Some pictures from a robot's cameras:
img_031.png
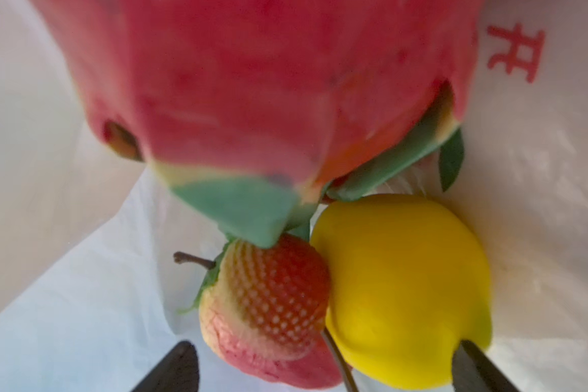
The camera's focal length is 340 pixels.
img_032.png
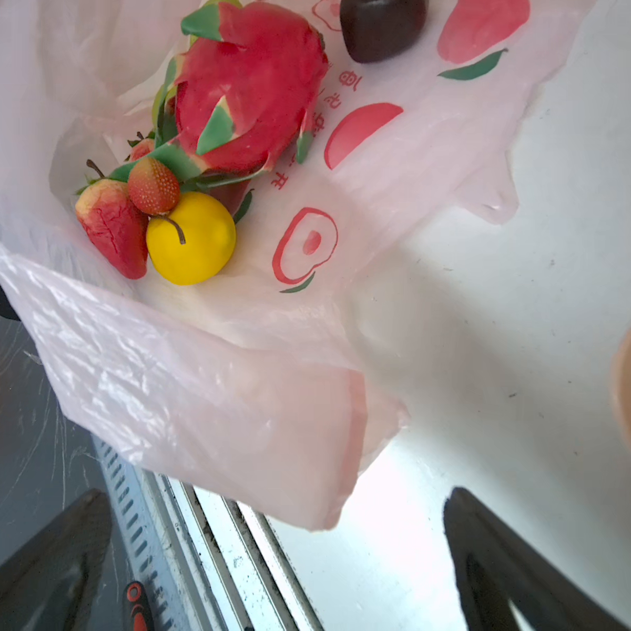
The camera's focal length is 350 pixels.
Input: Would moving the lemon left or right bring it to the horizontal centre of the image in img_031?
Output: left
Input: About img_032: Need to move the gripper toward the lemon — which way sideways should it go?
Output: left
